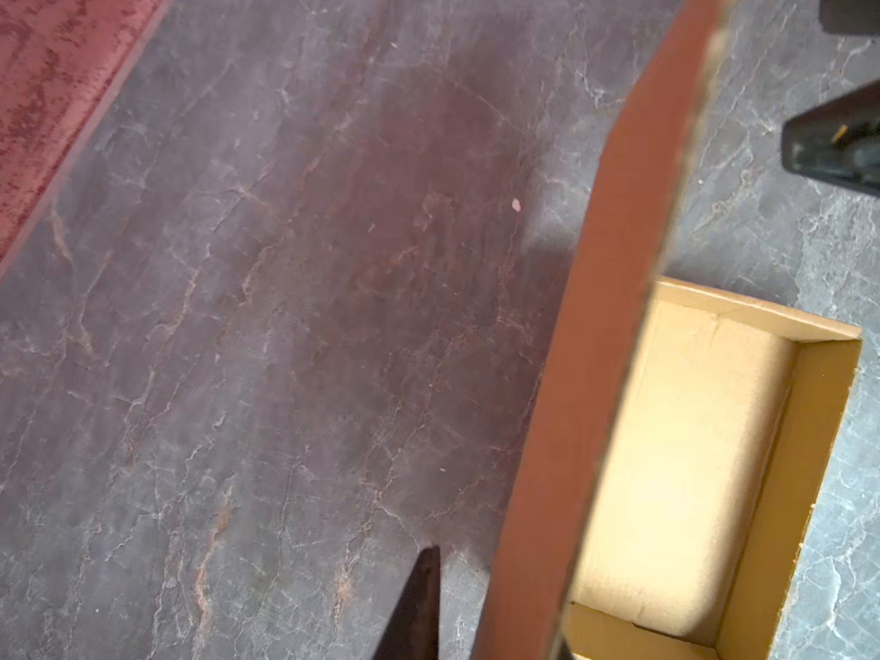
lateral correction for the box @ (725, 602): right
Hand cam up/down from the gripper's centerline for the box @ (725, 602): down
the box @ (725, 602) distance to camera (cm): 24.8
